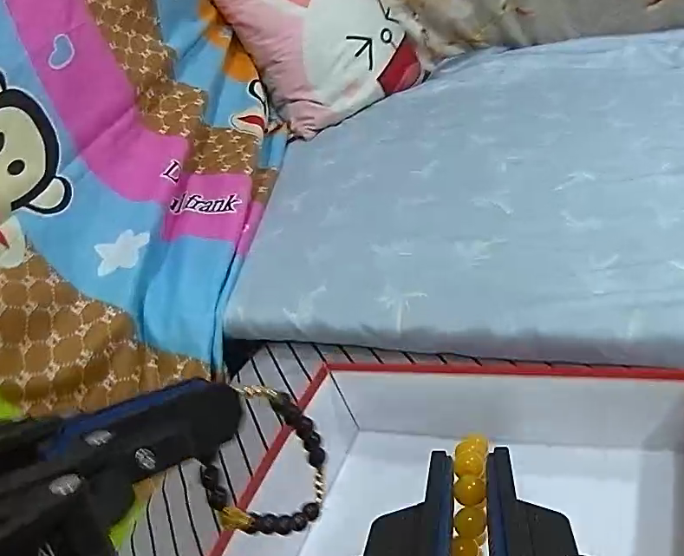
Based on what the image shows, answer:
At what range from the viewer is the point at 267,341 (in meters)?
0.507

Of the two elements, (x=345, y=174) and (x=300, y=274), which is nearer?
(x=300, y=274)

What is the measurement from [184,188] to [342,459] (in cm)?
43.7

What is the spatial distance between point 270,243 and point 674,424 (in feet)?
1.463

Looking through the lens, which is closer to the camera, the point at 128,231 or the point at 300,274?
the point at 300,274

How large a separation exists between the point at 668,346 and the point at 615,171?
0.262m

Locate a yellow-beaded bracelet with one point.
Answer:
(466, 518)

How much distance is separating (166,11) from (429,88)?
485 mm

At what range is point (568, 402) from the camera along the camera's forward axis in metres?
0.275

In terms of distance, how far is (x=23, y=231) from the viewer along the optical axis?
476 millimetres

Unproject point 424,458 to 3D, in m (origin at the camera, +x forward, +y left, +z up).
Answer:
(0.328, -0.050, -0.115)

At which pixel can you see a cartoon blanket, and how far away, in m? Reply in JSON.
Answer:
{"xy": [35, 101], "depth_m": 0.520}

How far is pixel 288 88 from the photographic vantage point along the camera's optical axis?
883mm

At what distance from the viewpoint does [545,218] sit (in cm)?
45.4

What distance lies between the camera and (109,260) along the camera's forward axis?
53.4cm

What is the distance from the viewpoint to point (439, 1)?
3.252 ft

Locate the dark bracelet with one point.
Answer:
(311, 445)

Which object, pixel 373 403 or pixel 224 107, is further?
pixel 224 107

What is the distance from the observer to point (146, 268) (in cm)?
54.1

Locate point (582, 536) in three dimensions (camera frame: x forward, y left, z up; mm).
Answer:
(240, -122, -137)
